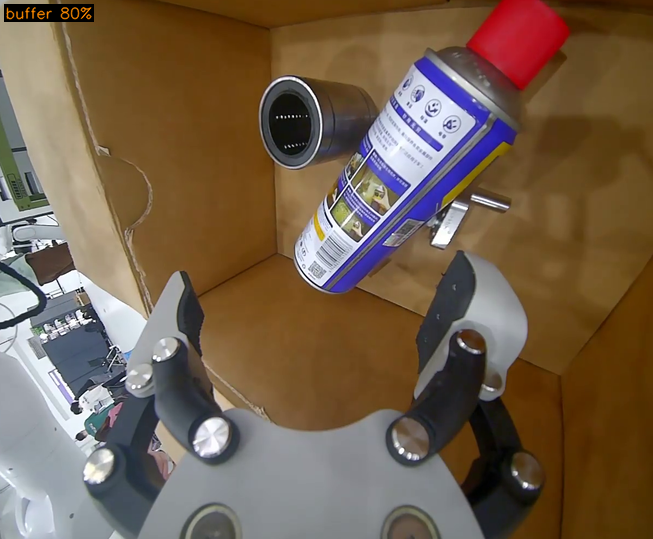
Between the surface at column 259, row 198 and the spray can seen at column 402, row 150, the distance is 17.2 cm.
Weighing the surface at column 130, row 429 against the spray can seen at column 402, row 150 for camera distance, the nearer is the surface at column 130, row 429.
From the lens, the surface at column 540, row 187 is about 14.7 cm away.
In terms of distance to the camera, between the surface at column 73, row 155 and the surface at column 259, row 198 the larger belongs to the surface at column 259, row 198.
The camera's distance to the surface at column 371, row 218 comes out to 15.4 cm.
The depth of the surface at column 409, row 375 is 18.6 cm.
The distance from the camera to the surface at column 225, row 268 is 25.8 cm.
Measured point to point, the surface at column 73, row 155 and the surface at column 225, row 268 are 14.2 cm apart.
